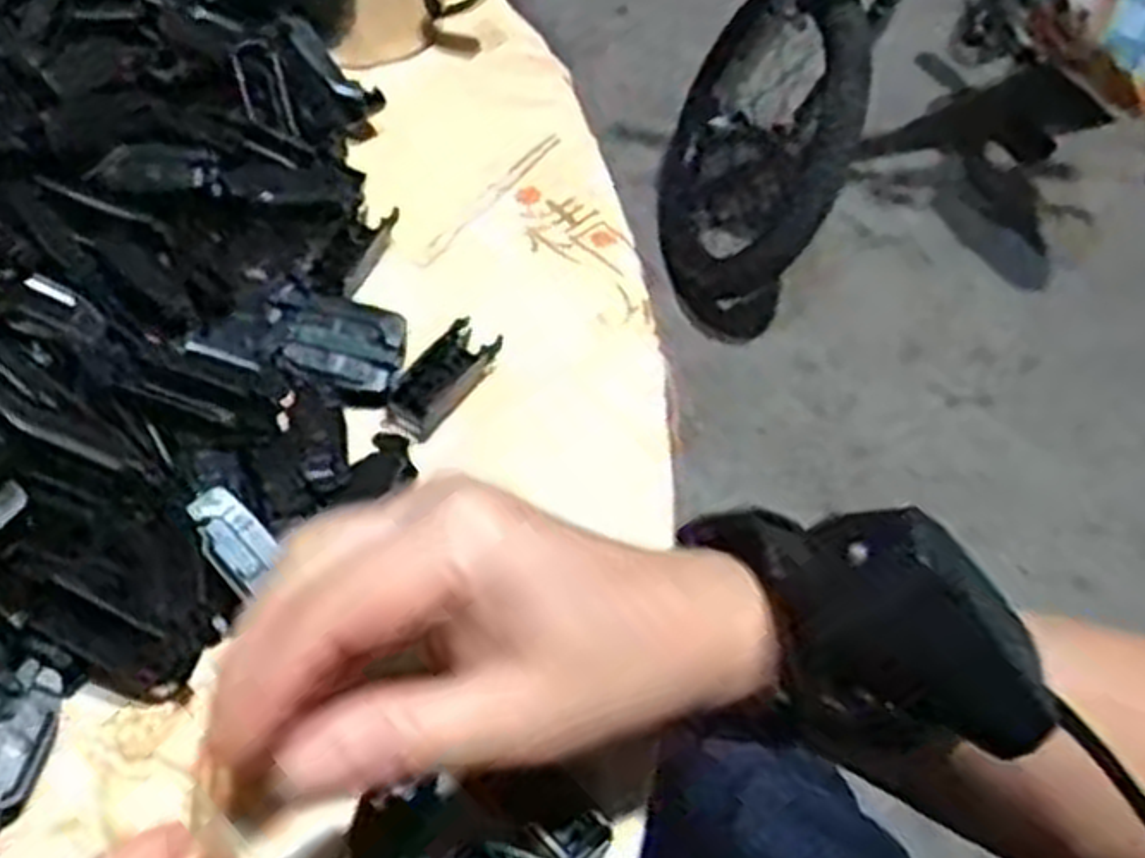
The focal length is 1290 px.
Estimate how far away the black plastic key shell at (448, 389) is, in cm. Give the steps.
Opposite edges: (498, 339), (401, 442)
Real size ≈ 4.7 cm
Size in the image = √((498 − 401)² + (442 − 339)²) = 141 px
Distance = focal length × real size ÷ size in the image = 1290 × 4.7 ÷ 141 = 43.0 cm
